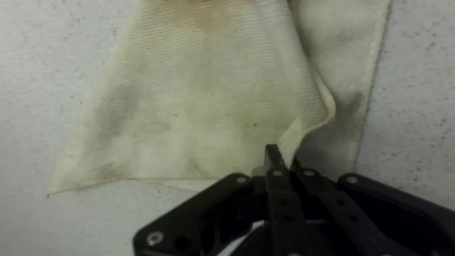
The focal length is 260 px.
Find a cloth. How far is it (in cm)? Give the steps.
Position in the image: (214, 89)
Opposite edges: (92, 96), (368, 96)
Size in the image = 368 - 92 = 276 px
Actual size ~ 20.7 cm
Depth = focal length * actual size / size in the image = 260 * 20.7 / 276 = 19.5 cm
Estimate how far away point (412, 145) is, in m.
0.166
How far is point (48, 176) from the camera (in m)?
0.298
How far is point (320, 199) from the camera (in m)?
0.100
